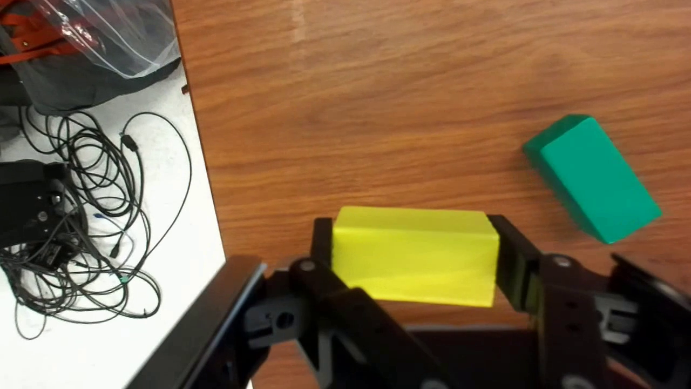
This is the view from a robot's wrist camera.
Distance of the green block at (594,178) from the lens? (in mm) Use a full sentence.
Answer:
The camera is separated from the green block at (594,178) by 187 mm.
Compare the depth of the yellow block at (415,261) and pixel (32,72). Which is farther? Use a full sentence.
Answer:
Of the pair the yellow block at (415,261) and pixel (32,72), the one farther out is pixel (32,72).
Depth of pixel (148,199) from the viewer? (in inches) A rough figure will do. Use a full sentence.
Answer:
In camera coordinates, pixel (148,199) has a depth of 43 in.
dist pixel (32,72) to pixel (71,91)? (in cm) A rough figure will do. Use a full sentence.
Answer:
The actual distance between pixel (32,72) and pixel (71,91) is close to 7 cm.
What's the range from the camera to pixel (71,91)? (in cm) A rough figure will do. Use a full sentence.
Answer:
Looking through the camera, pixel (71,91) is about 83 cm away.
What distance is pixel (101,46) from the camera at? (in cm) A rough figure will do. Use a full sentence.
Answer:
Pixel (101,46) has a depth from the camera of 78 cm.
